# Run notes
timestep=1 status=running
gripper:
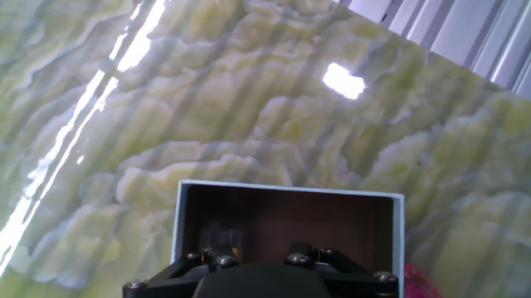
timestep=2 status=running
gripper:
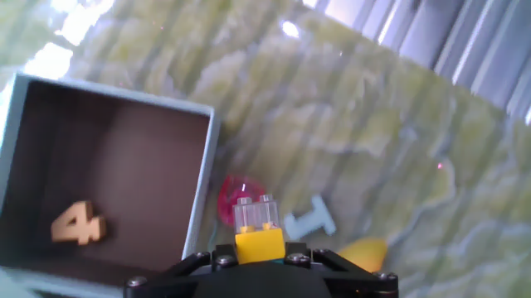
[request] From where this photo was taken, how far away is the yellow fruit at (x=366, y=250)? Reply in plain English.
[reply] 32 cm, roughly.
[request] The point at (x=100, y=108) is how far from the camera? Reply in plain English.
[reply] About 34 cm.
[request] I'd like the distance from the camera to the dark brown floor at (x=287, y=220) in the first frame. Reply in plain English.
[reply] Roughly 31 cm.
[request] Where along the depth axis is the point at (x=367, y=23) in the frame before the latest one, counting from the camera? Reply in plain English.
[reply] 33 cm or so.
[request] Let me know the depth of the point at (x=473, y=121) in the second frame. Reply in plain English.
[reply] The camera is 35 cm from the point at (x=473, y=121) in the second frame.
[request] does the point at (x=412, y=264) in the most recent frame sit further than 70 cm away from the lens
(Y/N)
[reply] N
